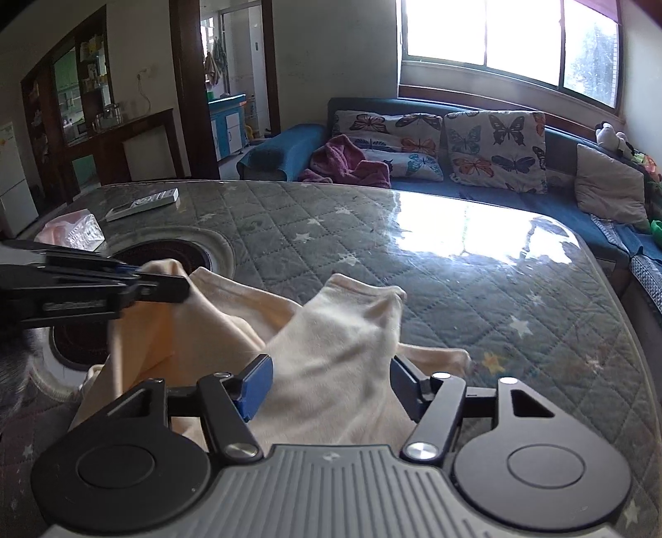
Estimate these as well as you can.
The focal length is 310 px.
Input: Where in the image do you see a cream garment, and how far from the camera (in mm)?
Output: column 331, row 343, 237 mm
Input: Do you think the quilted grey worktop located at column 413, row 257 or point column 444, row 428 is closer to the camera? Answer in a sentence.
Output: Of the quilted grey worktop located at column 413, row 257 and point column 444, row 428, nearest the camera position is point column 444, row 428.
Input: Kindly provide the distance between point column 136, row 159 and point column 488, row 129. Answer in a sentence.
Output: The distance separating point column 136, row 159 and point column 488, row 129 is roughly 2675 mm.
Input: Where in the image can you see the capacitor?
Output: I can't tell, because I don't see any capacitor.
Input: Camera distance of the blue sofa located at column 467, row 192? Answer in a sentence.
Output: The blue sofa located at column 467, row 192 lies at roughly 1320 mm from the camera.
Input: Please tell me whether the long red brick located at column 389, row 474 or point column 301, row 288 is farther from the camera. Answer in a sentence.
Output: No long red brick in view, so I can't say.
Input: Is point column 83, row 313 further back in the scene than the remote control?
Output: no
